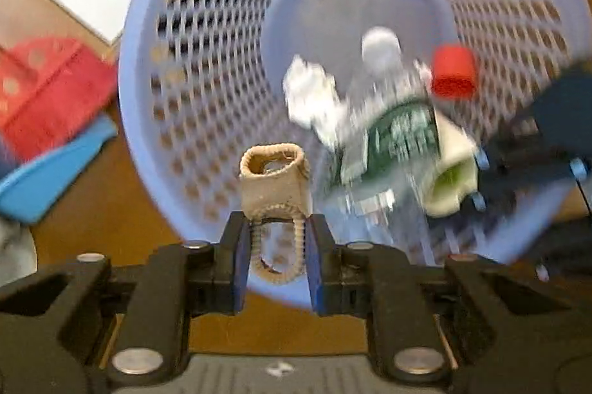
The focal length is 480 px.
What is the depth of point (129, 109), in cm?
24.7
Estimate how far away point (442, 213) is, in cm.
26.6
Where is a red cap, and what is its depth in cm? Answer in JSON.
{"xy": [453, 72], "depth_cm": 31.5}
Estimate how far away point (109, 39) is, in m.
0.541
